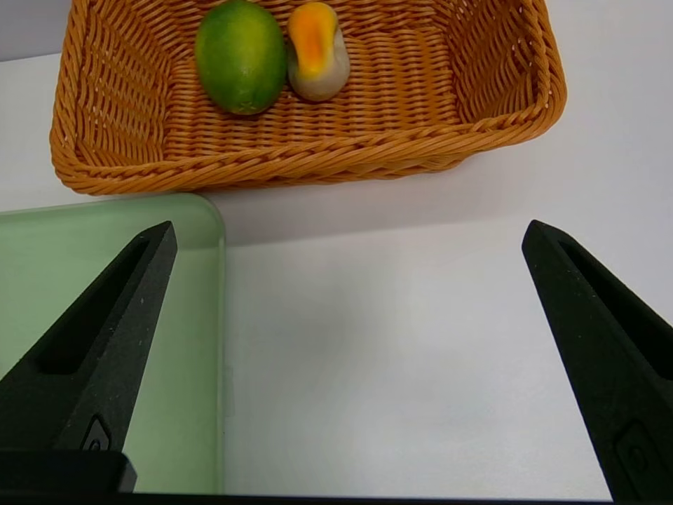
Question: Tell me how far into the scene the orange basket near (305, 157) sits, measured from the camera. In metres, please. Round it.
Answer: 0.25

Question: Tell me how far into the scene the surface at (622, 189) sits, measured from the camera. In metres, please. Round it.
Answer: 0.34

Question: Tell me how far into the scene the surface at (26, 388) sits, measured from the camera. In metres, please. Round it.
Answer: 0.07

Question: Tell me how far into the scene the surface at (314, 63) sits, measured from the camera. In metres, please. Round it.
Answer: 0.32

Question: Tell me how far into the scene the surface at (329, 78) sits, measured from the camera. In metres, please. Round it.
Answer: 0.32

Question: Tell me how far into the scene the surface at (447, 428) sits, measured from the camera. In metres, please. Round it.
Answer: 0.28

